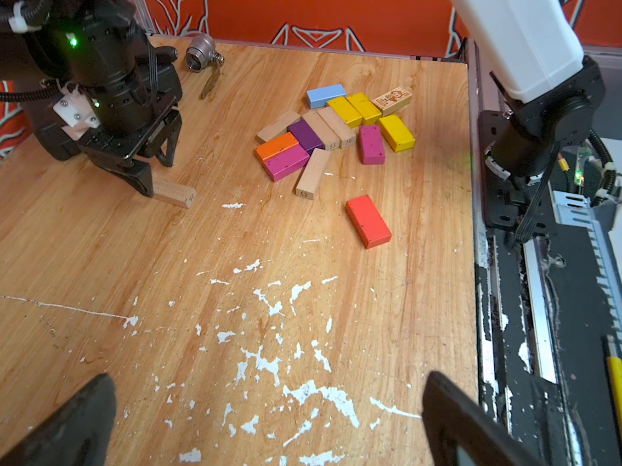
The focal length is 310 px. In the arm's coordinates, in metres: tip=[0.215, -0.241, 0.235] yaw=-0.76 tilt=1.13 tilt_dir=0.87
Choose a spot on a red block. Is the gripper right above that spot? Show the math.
Red block: at (369, 221)
Where the gripper would land: (297, 438)
Error right in the picture ≈ 0.097 m
Error up in the picture ≈ 0.200 m
Picture right, in the arm's axes = (cos(yaw), sin(yaw)) = (cos(-0.76), sin(-0.76)) = (0.725, -0.689)
Picture up, in the arm's axes = (-sin(yaw), cos(yaw)) = (0.689, 0.725)
Move = error right × picture right + error up × picture up = 0.097 × (0.725, -0.689) + 0.200 × (0.689, 0.725) = (0.208, 0.078) m
Goal = tip + move = (0.215, -0.241) + (0.208, 0.078) = (0.423, -0.163) m
Distance to move = √(0.208² + 0.078²) = 0.222 m
Lined up (within 0.02 m)? 0.222 ≥ 0.02, so no
